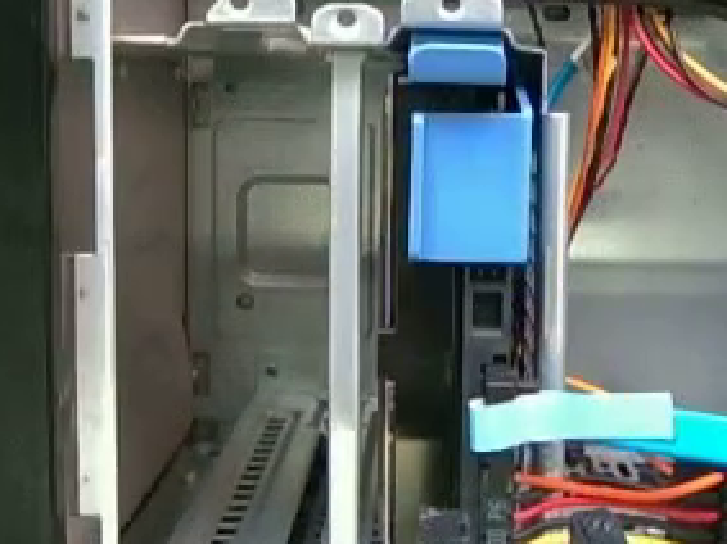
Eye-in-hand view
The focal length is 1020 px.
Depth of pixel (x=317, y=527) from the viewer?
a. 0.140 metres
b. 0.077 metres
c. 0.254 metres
c
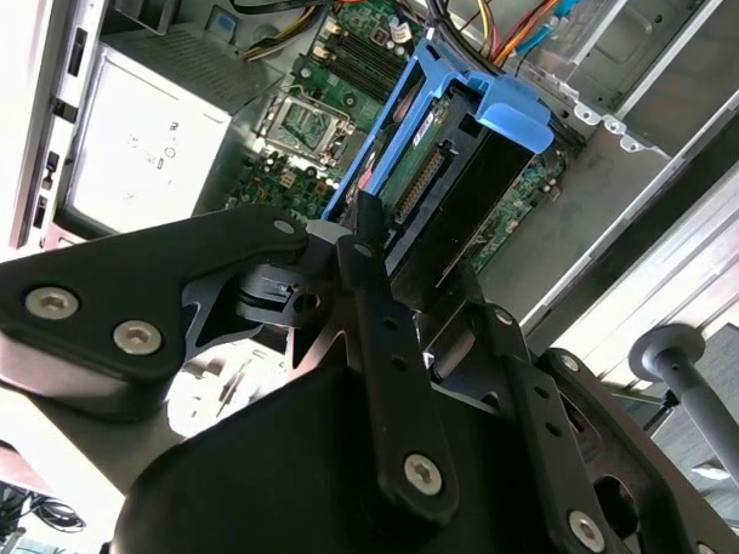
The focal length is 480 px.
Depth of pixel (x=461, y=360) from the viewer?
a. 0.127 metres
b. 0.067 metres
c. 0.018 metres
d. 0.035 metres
a
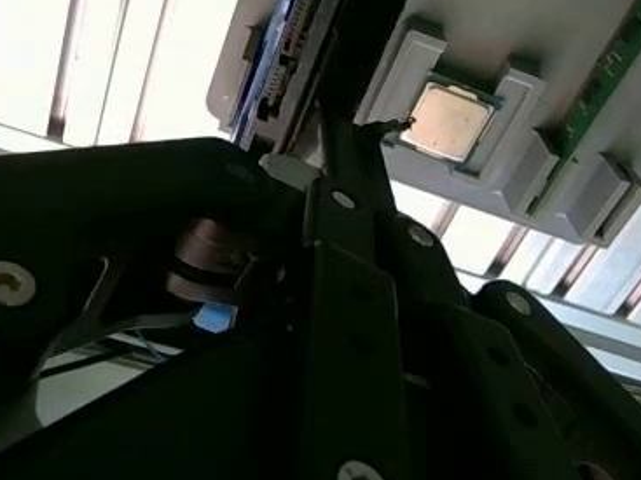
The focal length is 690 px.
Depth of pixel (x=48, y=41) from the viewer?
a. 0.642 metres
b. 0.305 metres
b
